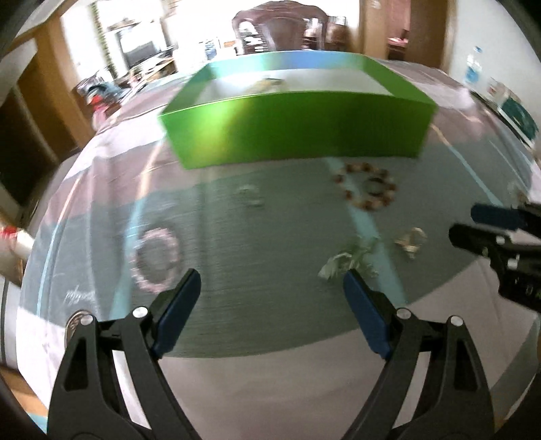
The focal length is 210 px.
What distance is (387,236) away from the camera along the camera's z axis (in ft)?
0.483

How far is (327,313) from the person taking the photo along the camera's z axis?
0.121 metres

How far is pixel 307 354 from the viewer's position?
106 mm

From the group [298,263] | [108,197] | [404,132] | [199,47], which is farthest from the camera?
[199,47]

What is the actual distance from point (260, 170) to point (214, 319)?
140 mm

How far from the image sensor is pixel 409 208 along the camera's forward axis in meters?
0.159

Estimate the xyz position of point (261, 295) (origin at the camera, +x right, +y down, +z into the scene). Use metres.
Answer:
(-0.006, 0.054, 0.132)

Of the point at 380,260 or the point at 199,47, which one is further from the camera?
the point at 199,47

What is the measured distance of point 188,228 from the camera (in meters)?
0.169

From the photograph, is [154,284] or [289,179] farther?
[289,179]

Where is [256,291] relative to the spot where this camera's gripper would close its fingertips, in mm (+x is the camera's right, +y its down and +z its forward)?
(-9, 17, 3)

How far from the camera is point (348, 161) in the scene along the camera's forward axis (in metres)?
0.199

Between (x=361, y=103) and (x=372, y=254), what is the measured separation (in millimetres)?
126

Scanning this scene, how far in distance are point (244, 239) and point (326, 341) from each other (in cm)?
9.4

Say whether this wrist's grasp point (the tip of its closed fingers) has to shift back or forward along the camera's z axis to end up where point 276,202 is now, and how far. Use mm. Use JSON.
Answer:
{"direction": "forward", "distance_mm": 45}

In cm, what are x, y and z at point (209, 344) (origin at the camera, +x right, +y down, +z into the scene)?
(-4.0, 8.5, 11.4)

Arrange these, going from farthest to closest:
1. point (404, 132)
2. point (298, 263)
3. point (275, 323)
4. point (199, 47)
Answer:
point (199, 47) → point (404, 132) → point (298, 263) → point (275, 323)

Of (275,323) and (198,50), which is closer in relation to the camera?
(275,323)

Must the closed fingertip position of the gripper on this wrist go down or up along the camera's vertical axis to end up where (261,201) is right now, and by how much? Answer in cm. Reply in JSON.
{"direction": "up", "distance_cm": 4.6}

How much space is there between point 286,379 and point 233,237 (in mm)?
111

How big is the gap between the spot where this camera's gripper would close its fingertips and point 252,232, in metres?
0.040

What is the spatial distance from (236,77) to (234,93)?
30mm

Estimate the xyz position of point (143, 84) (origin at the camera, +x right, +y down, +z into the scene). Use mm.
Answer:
(-2121, -2172, 2490)

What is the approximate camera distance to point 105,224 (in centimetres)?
17.6

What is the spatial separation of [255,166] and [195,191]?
6.5cm

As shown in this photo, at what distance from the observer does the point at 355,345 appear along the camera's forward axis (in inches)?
4.14

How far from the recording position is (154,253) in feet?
0.514
